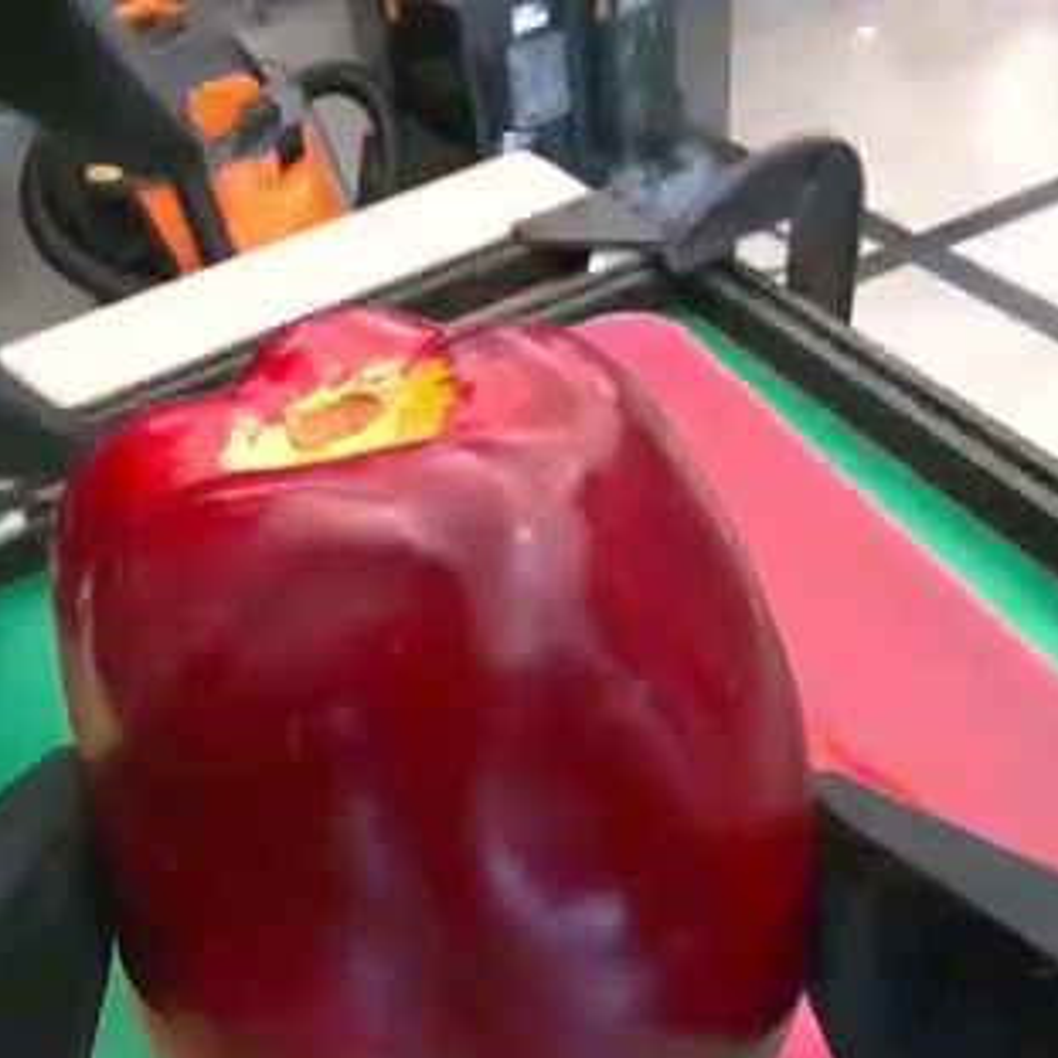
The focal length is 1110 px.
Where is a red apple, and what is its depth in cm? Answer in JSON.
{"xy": [430, 699], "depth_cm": 7.6}
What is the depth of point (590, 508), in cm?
8.0
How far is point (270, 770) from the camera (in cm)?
7.9
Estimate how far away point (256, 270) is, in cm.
54.5
